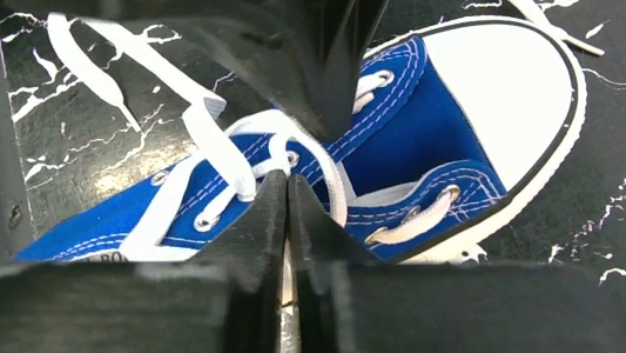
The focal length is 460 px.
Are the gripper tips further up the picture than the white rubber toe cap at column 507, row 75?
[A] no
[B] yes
[A] no
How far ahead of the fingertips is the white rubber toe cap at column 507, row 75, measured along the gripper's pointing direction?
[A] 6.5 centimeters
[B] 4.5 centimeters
[B] 4.5 centimeters
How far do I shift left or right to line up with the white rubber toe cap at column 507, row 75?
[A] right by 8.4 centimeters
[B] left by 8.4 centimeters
[A] right by 8.4 centimeters
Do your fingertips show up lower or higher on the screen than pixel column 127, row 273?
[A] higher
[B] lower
[A] higher
